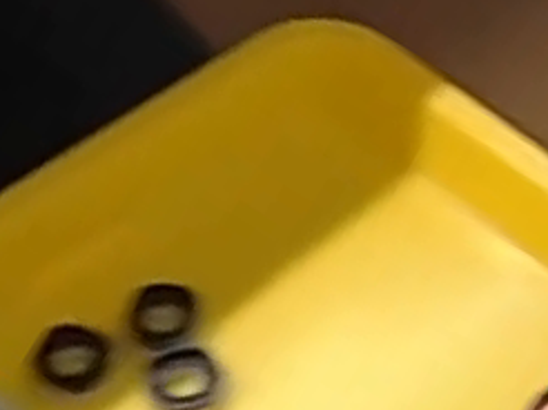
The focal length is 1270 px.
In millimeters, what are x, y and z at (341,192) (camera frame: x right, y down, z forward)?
(27, -5, 502)

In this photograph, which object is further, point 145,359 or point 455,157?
point 455,157

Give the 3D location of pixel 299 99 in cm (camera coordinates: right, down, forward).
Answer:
(1.0, -4.1, 49.9)

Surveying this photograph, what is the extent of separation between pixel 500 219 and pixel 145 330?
142 millimetres

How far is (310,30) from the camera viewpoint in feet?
1.659

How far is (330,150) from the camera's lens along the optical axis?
0.501 meters

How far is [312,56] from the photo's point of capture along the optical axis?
0.503 metres

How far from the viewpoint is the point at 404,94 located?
20.04 inches

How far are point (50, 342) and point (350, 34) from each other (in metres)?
0.172

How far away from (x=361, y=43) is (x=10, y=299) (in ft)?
0.562

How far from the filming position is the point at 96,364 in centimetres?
43.8

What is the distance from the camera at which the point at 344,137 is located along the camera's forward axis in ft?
1.652

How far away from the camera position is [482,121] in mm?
485

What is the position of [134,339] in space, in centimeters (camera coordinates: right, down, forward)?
(-4.9, 4.7, 44.7)

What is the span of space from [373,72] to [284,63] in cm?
3.7

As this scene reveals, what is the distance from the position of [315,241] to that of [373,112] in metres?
0.057

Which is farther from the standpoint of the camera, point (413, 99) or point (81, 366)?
point (413, 99)

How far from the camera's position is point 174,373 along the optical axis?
0.434 metres

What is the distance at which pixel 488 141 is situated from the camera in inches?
19.02

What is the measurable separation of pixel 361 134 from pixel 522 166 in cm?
6.7
